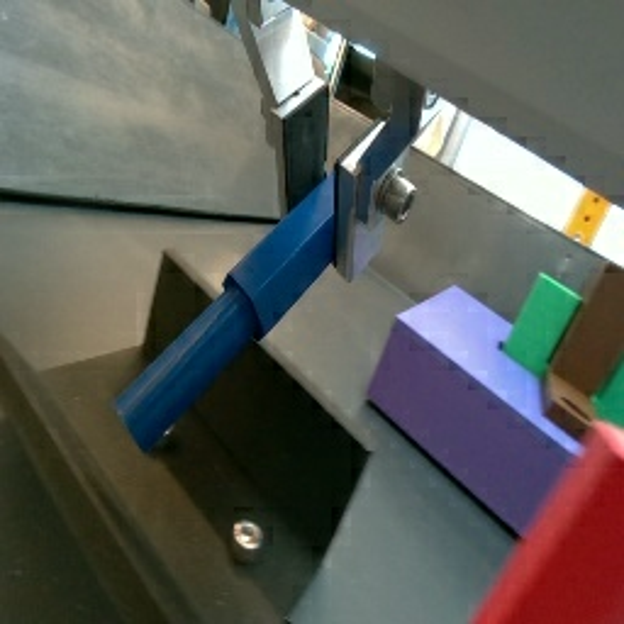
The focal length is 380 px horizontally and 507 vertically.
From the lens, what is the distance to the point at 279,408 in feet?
0.506

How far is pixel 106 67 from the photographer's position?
336 mm

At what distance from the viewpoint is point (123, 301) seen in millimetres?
232

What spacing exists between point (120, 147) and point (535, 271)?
1.591 feet

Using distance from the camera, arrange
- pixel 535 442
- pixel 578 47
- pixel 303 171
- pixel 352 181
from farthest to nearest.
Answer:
1. pixel 535 442
2. pixel 303 171
3. pixel 352 181
4. pixel 578 47

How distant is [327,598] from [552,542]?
9.1cm

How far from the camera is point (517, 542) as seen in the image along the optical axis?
22.8cm

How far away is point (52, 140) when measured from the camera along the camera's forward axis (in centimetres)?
28.3

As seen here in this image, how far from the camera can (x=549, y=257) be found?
0.477m

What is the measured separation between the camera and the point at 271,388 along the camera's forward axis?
15.5 cm

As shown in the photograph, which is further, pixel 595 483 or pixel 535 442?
pixel 535 442

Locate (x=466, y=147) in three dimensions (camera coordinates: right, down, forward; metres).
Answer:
(0.252, -0.193, 0.590)

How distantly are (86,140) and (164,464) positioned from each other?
249mm

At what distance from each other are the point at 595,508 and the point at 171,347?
0.361 feet

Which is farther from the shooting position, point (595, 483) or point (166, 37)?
point (166, 37)

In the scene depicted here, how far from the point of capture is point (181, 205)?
14.81 inches

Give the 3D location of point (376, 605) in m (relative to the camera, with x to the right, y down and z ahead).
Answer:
(0.029, 0.090, 0.153)

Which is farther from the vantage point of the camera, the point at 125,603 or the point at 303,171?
the point at 303,171

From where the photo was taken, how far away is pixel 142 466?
14.4cm

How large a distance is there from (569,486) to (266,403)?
0.105 meters

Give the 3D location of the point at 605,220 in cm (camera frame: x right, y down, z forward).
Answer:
(39.5, -9.0, 49.5)

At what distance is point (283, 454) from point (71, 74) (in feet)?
0.996

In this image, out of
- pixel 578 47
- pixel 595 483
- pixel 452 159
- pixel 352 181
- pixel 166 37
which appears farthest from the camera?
pixel 452 159
